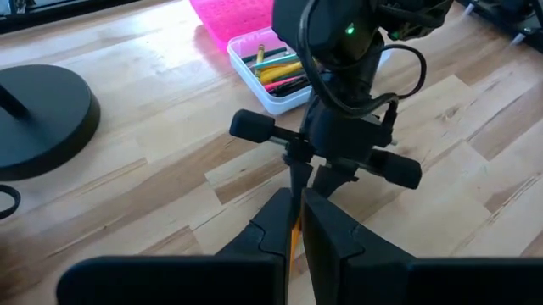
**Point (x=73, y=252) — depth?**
Roughly 25.9cm from the viewpoint.

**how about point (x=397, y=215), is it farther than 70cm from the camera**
No.

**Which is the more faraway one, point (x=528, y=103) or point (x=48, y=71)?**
Farther: point (x=528, y=103)

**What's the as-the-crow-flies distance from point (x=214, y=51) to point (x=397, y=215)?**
Roughly 34.2cm.

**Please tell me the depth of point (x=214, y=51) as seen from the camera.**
About 41.9cm from the camera.

